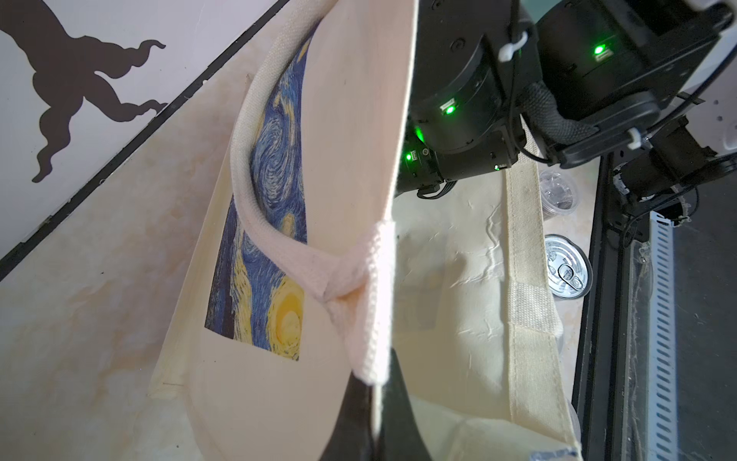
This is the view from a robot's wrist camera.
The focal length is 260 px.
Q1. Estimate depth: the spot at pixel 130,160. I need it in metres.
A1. 0.389 m

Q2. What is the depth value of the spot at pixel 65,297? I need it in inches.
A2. 12.4 in

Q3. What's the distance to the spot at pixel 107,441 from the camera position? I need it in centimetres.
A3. 27.0 cm

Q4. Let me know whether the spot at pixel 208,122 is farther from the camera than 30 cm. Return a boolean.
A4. true

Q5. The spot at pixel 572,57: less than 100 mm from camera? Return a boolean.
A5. false

